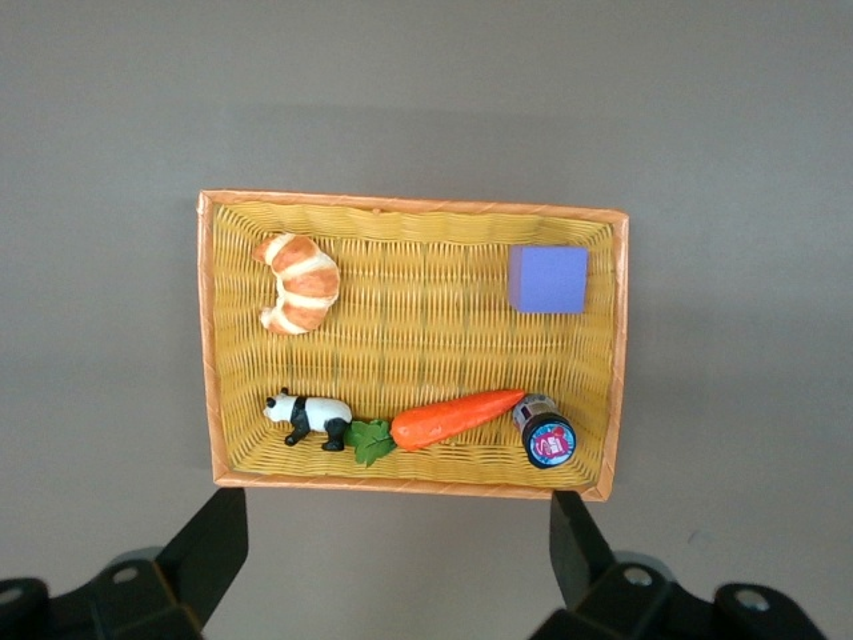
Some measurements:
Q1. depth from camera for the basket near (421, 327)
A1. about 54.2cm

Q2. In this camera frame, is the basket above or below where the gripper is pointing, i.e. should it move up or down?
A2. up

